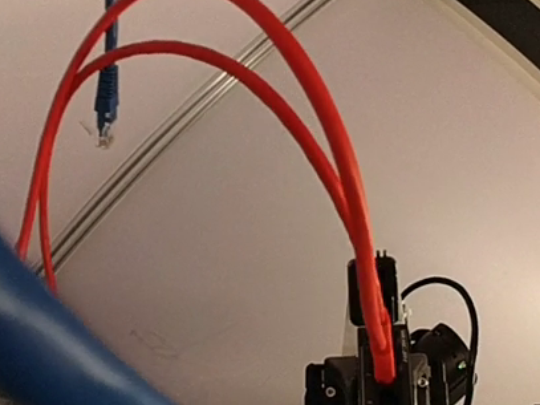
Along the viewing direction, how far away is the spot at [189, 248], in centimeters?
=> The spot at [189, 248] sits about 77.7 cm away.
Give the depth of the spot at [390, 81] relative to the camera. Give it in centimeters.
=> Its depth is about 80.9 cm.
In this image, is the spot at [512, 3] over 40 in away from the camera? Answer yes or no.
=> Yes.
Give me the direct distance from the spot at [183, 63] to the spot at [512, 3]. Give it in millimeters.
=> 2235 mm or so.
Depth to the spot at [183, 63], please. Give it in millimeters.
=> Around 711 mm.
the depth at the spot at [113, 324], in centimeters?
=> The depth is 76.0 cm.
